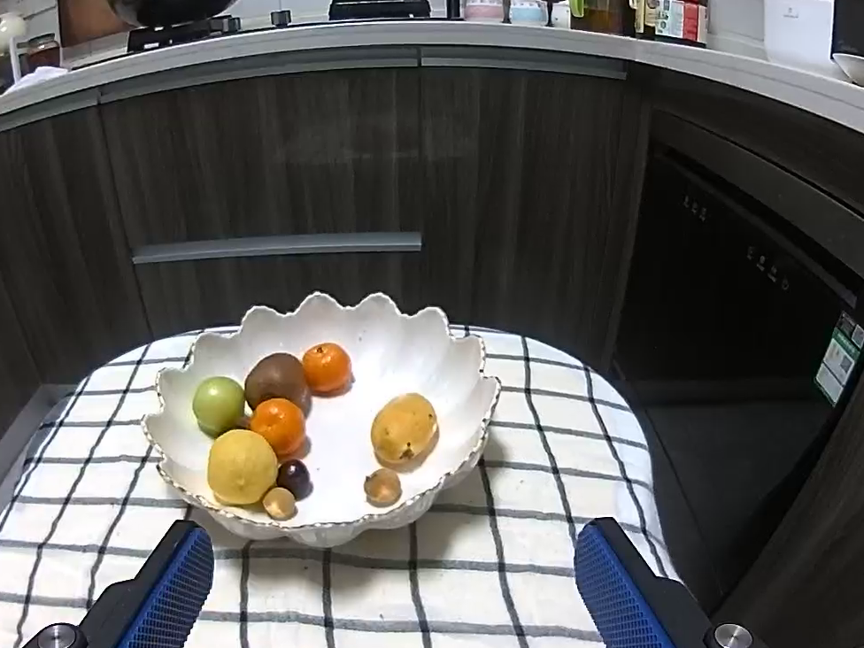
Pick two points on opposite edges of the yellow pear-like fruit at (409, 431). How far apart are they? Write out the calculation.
Real span ≈ 5.7 cm
Edges: (371, 444), (438, 422)
Span in pixels = √((438 - 371)² + (444 - 422)²) = 71 px
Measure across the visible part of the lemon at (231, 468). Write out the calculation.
Real span ≈ 5.4 cm
Edges: (205, 468), (278, 468)
Span in pixels = 278 - 205 = 73 px
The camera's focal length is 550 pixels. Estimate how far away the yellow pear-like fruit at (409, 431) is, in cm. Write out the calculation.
Depth = focal length × real span / span in pixels = 550 × 5.7 / 71 = 44.2 cm
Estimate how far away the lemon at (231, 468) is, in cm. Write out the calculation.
Depth = focal length × real span / span in pixels = 550 × 5.4 / 73 = 40.7 cm
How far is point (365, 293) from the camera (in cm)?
105.6
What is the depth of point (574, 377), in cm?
53.6
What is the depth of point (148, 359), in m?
0.59
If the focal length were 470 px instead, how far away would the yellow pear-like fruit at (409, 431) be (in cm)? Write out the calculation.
Depth = focal length × real span / span in pixels = 470 × 5.7 / 71 = 37.7 cm
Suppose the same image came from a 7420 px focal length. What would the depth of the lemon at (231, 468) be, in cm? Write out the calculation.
Depth = focal length × real span / span in pixels = 7420 × 5.4 / 73 = 548.9 cm
